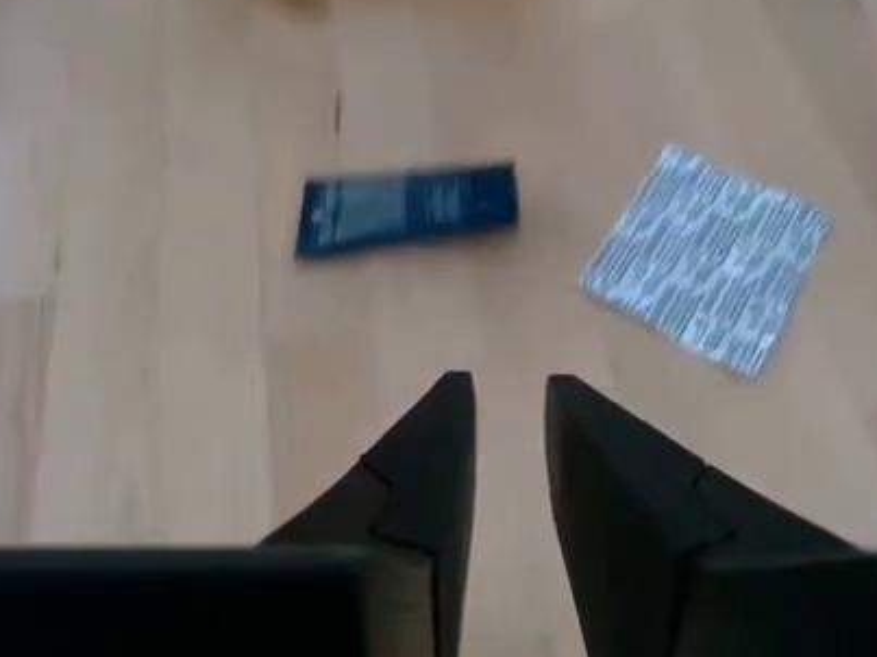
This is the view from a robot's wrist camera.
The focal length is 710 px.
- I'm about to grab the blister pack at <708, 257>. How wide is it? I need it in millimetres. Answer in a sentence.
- The true width of the blister pack at <708, 257> is 82 mm.
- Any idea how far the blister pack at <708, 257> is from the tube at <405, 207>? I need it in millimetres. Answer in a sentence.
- The direct distance between the blister pack at <708, 257> and the tube at <405, 207> works out to 136 mm.
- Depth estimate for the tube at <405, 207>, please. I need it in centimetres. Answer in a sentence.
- The tube at <405, 207> sits 31.2 cm from the camera.
